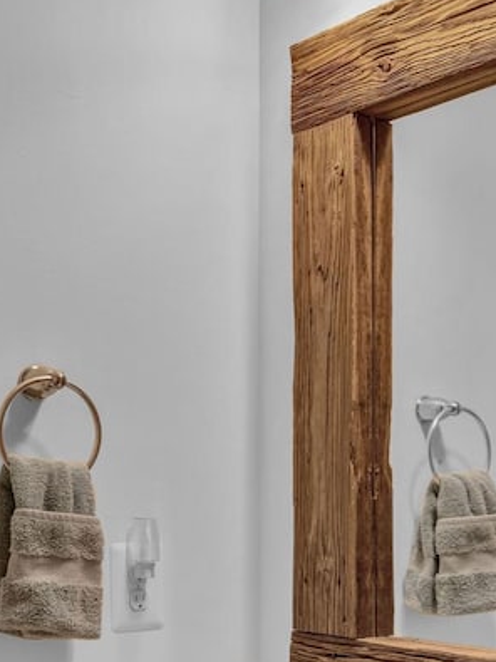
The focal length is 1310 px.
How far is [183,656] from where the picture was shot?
2.00m

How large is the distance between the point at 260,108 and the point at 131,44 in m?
0.25

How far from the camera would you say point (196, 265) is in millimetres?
2073

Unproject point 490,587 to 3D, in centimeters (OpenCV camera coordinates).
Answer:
(31, 33, 166)

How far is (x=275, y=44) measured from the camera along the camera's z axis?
214 centimetres

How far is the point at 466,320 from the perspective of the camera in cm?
173

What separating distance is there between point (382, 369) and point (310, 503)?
9.1 inches

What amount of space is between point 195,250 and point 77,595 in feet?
1.96

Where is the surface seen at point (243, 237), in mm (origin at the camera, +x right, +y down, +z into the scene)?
(-7, -152, 2131)

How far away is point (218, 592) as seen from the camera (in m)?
2.05

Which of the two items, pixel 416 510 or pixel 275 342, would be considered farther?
pixel 275 342

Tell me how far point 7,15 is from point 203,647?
1.00 metres

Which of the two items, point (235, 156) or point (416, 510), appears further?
point (235, 156)

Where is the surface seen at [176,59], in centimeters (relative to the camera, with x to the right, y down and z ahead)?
(-11, -43, 208)

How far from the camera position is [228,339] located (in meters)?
2.10

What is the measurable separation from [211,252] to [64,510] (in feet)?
1.70

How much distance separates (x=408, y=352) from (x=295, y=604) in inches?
16.6

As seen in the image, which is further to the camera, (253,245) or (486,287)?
(253,245)

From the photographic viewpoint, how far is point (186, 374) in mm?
2047

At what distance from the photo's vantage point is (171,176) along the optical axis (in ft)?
6.75

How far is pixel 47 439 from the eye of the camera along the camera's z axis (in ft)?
6.20
